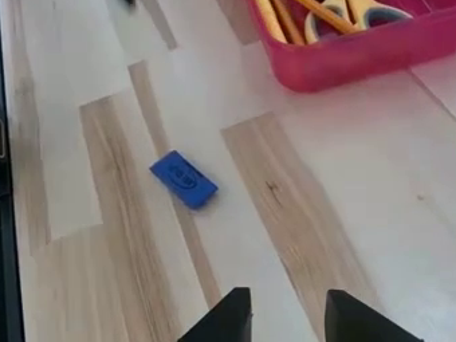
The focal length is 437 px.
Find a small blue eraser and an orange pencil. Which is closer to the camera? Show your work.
Small blue eraser: pixel (185, 178), depth ~ 26.1 cm
Orange pencil: pixel (283, 15), depth ~ 30.8 cm
Compare the depths: 26.1 < 30.8
Answer: small blue eraser
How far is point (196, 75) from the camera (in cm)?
32.2
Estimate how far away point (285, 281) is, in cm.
22.4
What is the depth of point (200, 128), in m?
0.293
